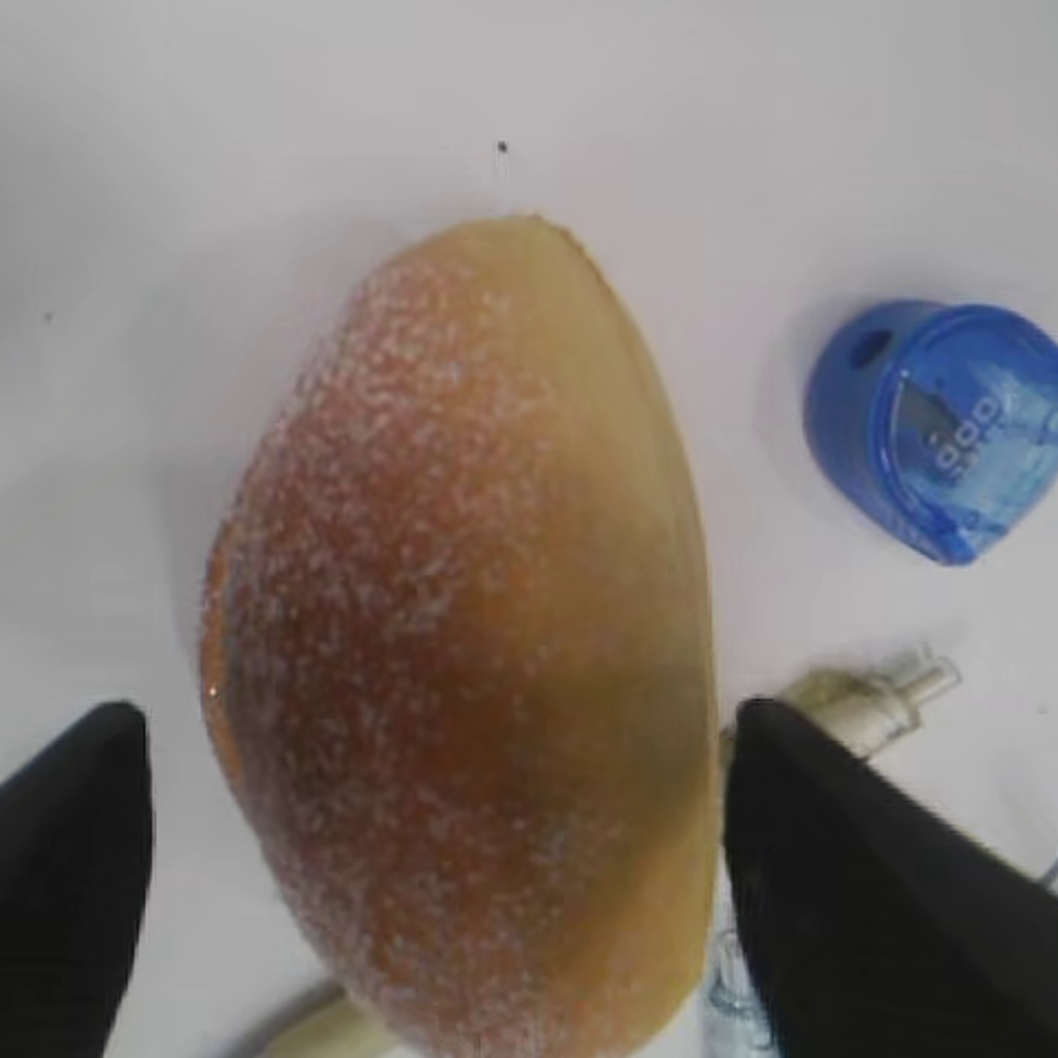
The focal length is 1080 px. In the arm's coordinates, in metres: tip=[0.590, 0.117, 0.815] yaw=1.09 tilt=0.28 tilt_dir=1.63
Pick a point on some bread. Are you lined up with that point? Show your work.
Bread: pixel (466, 640)
Where the gripper would land: (442, 778)
Offset right in the image ≈ -0.001 m
Offset up in the image ≈ 0.021 m
Image right, in the arm's axes = (cos(yaw), sin(yaw)) = (cos(1.09), sin(1.09)) = (0.462, 0.887)
Image up, in the arm's axes = (-sin(yaw), cos(yaw)) = (-0.887, 0.462)
Move = offset right × image right + offset up × image up = -0.001 × (0.462, 0.887) + 0.021 × (-0.887, 0.462) = (-0.019, 0.009) m
Goal = tip + move = (0.590, 0.117) + (-0.019, 0.009) = (0.571, 0.126) m
Distance to move = √((-0.019)² + 0.009²) = 0.021 m
Lined up (within 0.02 m)? 0.021 ≥ 0.02, so no
